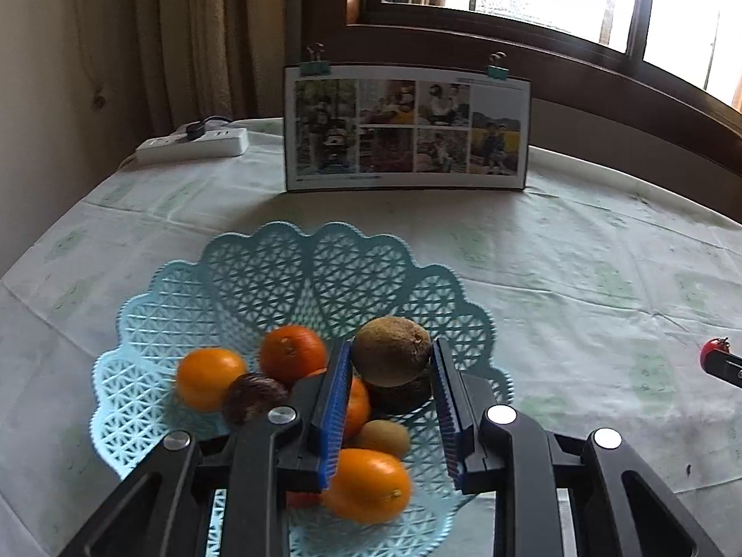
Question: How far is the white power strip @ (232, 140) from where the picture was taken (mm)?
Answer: Estimated at 450 millimetres.

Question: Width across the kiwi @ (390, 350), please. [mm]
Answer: Something like 26 millimetres.

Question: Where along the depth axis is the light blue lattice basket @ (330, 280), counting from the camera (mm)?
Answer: That's 244 millimetres.

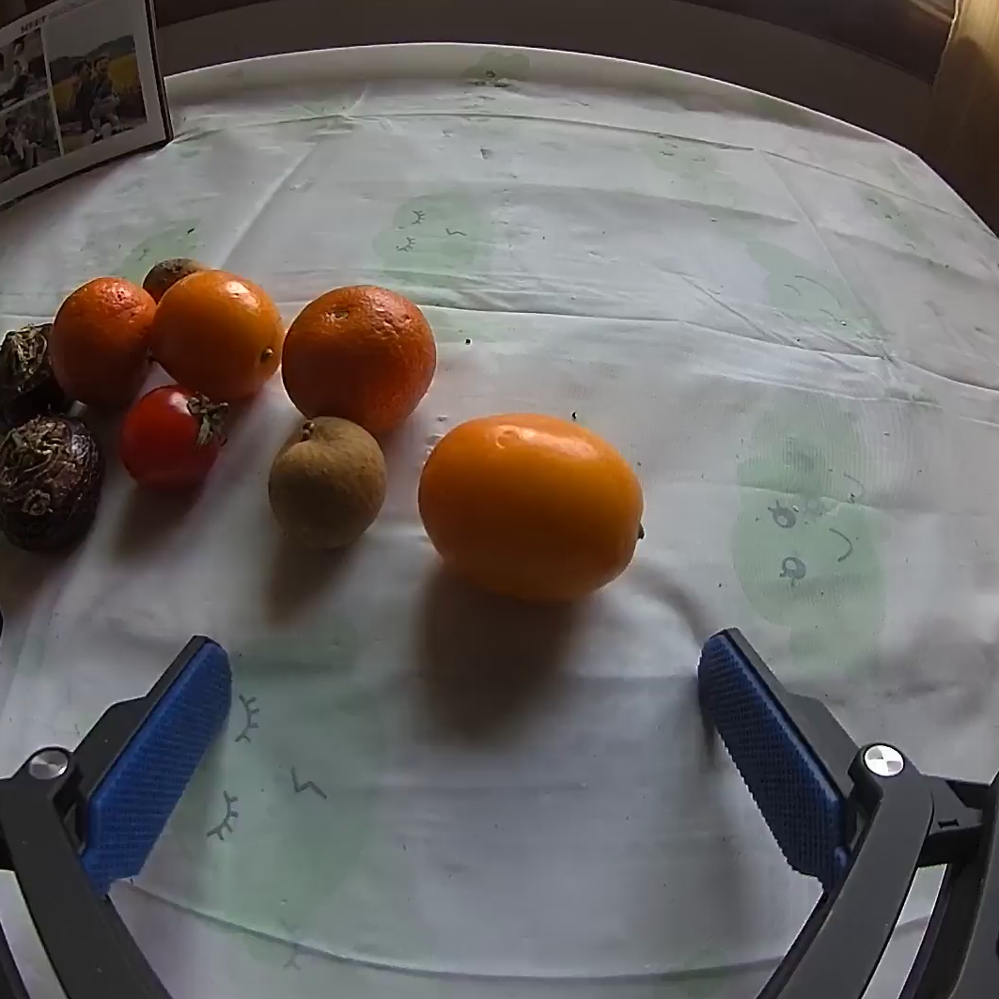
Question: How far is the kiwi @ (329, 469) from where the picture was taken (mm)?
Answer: Estimated at 120 millimetres.

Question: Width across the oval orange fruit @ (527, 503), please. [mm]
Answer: Something like 43 millimetres.

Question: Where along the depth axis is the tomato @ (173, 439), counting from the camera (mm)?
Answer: That's 129 millimetres.

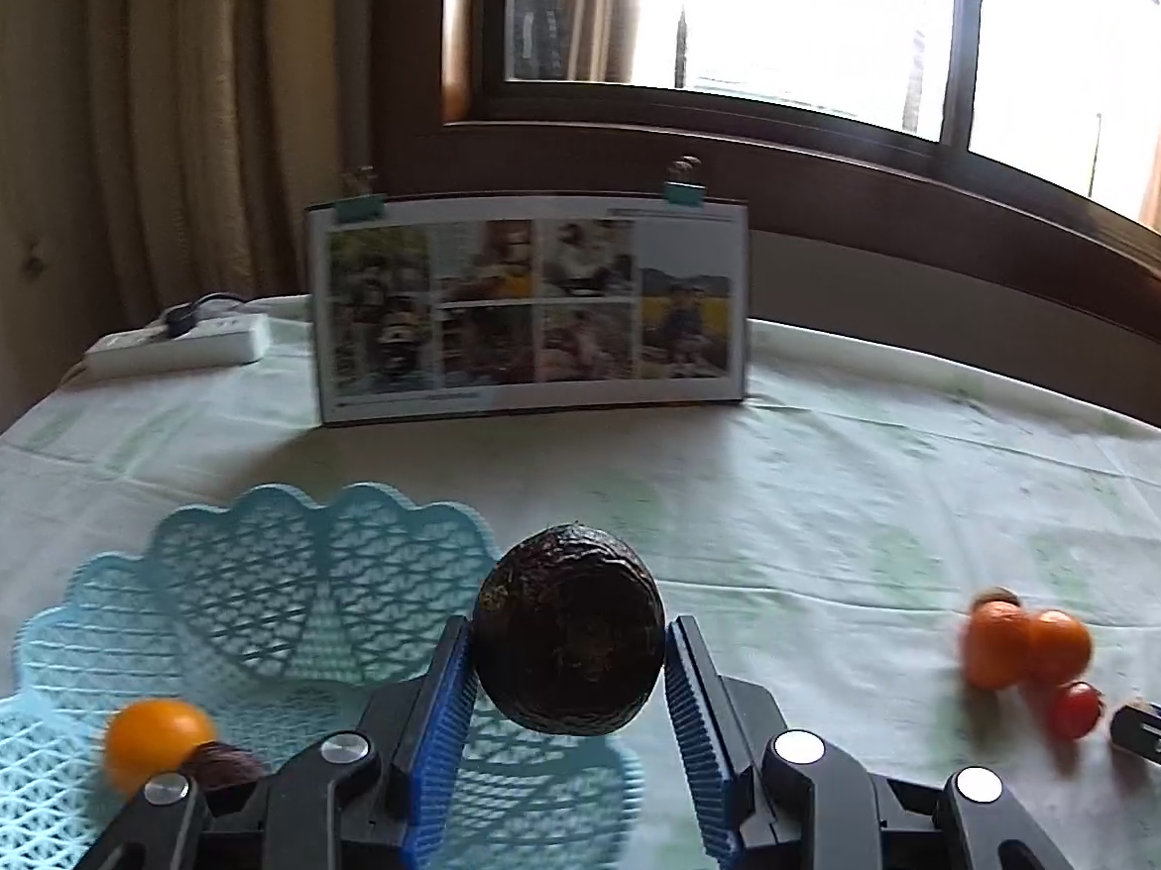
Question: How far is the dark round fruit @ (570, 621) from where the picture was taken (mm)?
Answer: Estimated at 108 millimetres.

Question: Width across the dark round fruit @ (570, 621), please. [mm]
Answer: Something like 36 millimetres.

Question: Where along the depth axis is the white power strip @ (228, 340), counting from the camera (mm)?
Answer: That's 451 millimetres.

